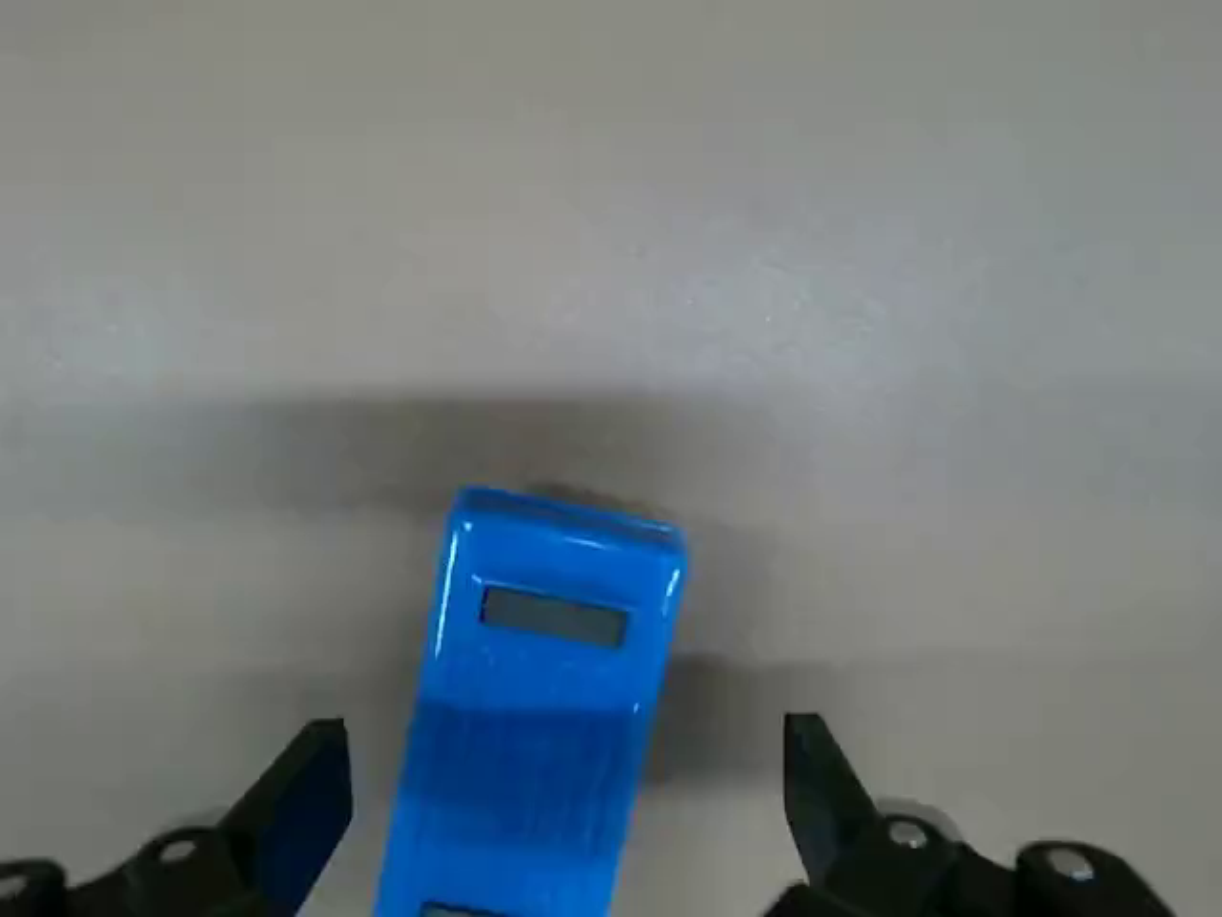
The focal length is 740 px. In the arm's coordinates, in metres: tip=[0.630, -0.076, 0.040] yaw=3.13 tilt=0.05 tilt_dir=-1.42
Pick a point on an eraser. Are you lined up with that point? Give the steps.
Eraser: at (539, 698)
Where the gripper would land: (573, 720)
Offset right in the image ≈ -0.007 m
Offset up in the image ≈ 0.005 m
Image right, in the arm's axes = (cos(yaw), sin(yaw)) = (cos(3.13), sin(3.13)) = (-1.000, 0.012)
Image up, in the arm's axes = (-sin(yaw), cos(yaw)) = (-0.012, -1.000)
Move = offset right × image right + offset up × image up = -0.007 × (-1.000, 0.012) + 0.005 × (-0.012, -1.000) = (0.007, -0.005) m
Goal = tip + move = (0.630, -0.076) + (0.007, -0.005) = (0.637, -0.081) m
Length of the move = √(0.007² + (-0.005)²) = 0.009 m
Lined up (within 0.02 m)? 0.009 < 0.02, so yes
